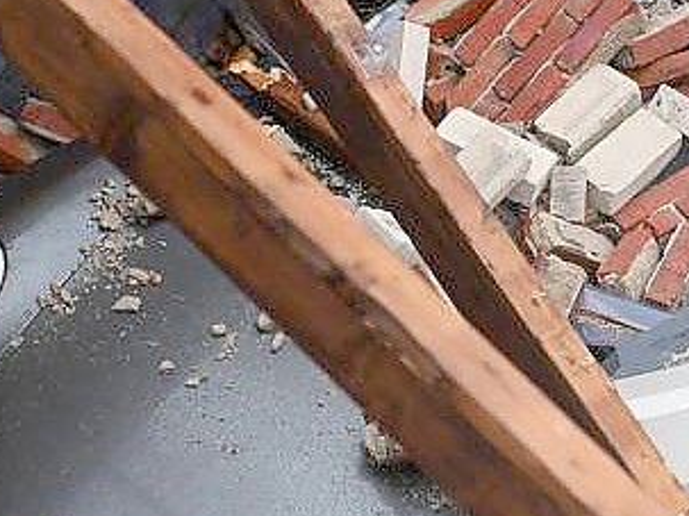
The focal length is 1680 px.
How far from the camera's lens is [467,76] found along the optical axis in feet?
11.9

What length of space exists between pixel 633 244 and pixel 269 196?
1755 mm

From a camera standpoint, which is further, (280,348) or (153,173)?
(280,348)

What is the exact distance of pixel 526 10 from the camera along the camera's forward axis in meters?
3.68

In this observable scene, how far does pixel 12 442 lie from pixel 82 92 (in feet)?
3.65

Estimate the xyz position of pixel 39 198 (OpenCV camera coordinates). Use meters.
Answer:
(-0.56, -0.11, 3.16)

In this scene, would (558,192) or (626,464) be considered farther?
(558,192)

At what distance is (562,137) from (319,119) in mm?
540

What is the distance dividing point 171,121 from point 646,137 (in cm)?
187

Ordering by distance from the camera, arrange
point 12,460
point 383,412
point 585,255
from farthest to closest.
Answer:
point 585,255
point 12,460
point 383,412

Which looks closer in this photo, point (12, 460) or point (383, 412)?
point (383, 412)

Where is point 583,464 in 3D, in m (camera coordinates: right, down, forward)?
(0.22, 0.19, 1.52)

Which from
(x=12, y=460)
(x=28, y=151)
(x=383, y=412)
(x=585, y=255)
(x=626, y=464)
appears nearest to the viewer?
(x=383, y=412)

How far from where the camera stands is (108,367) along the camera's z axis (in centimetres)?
287

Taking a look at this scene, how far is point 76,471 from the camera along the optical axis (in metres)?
2.73

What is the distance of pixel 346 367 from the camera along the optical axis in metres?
1.66

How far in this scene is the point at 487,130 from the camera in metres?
3.38

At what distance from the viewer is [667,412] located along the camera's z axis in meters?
2.56

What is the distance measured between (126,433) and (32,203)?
0.58 metres

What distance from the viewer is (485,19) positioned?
12.2 feet

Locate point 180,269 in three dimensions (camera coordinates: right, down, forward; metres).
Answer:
(-0.29, 0.02, 3.04)

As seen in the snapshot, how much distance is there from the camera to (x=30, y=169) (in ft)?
10.8

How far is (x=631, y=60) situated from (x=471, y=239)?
1.19 meters
